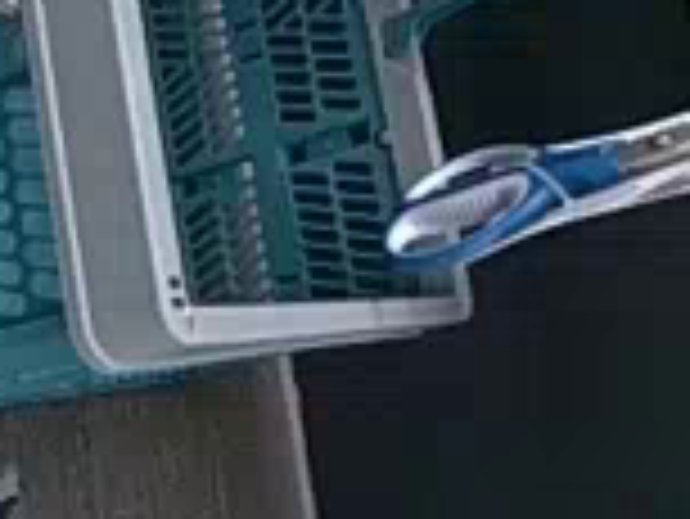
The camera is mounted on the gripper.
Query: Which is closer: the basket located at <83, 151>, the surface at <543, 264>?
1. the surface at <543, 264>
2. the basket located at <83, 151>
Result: 2
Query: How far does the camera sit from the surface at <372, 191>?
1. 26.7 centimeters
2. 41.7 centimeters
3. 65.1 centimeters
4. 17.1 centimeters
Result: 2
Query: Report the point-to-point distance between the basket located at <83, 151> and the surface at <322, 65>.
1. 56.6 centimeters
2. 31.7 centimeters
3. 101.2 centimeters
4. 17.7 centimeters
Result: 4
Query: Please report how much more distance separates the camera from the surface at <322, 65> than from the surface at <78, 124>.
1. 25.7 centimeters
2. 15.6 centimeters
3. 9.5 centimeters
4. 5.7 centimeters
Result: 2
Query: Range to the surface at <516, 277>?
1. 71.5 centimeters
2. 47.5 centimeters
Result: 2
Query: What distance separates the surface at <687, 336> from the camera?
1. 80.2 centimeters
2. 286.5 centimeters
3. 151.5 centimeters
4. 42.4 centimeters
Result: 4
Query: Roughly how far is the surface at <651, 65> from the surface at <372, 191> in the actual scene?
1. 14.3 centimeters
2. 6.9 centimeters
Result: 1
